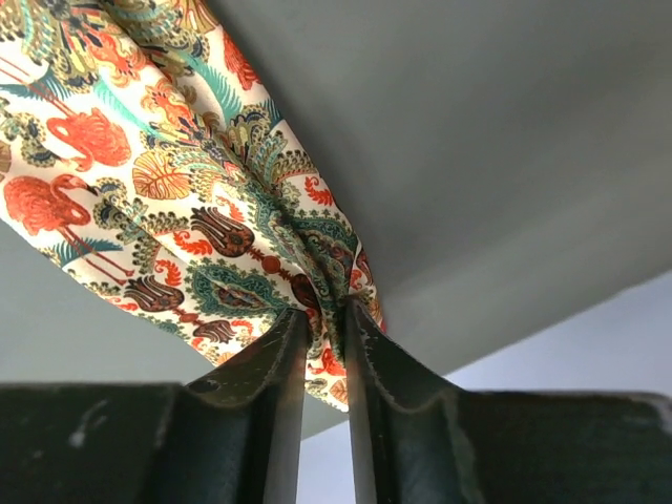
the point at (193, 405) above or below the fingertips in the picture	Below.
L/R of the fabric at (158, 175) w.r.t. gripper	Left.
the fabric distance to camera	10.6 centimeters.
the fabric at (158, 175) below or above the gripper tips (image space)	Above.
